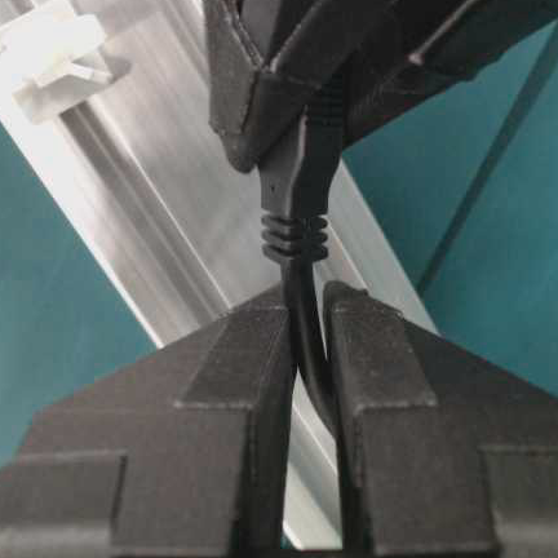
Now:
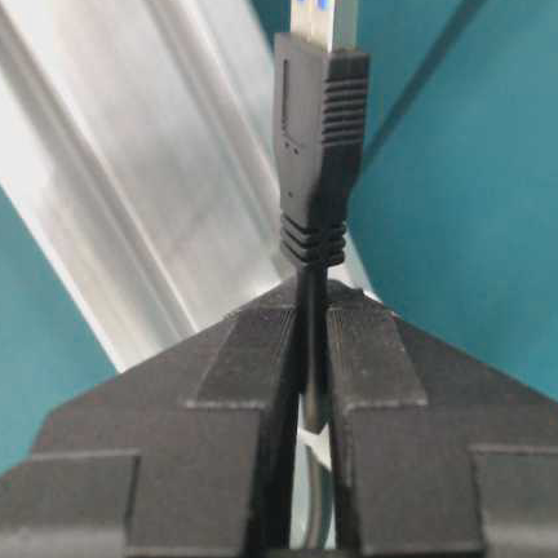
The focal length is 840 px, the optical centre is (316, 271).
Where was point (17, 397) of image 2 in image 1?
hidden
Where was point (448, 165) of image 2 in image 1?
[513, 242]
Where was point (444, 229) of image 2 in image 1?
[517, 300]
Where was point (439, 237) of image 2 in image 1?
[514, 307]
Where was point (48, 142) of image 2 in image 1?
[161, 267]
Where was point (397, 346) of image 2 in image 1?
on the gripper
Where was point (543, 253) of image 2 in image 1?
out of view
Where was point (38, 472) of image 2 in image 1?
on the gripper
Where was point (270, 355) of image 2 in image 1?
on the gripper
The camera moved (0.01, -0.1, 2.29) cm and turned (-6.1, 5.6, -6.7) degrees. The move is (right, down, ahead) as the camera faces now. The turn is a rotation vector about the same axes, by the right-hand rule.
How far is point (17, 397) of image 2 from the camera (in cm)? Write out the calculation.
In image 1: hidden, so can't triangulate
Depth ≈ 20.9 cm
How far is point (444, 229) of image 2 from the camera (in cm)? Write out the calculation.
In image 1: (517, 300)
Lens distortion: small
Corrected for the turn = (517, 300) rotated by (6.1, -5.6, 6.7) degrees = (433, 229)
Parallax in x = 433 − 444 = -11 px
Pixels from centre = 433 − 316 = 117 px
Depth = (focal length × move right − pixels from centre × move ahead) / parallax = (840 × 0.01 − 117 × 2.29) / (-11) = (8.4 − 267.93) / (-11) = -259.53 / (-11) = 23.6 cm
